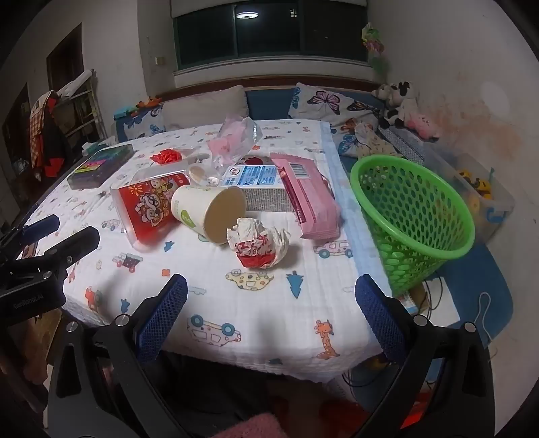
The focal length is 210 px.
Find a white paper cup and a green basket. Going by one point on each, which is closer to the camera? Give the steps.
White paper cup: at (210, 210), depth: about 21.6 cm
Green basket: at (420, 222), depth: about 40.7 cm
Compare the depths: 21.6 < 40.7
Closer to the camera: white paper cup
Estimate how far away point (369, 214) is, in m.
0.263
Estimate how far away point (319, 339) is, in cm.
16.1
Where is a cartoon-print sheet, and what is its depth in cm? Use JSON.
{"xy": [292, 318], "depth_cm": 17.8}
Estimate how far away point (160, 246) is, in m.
0.253
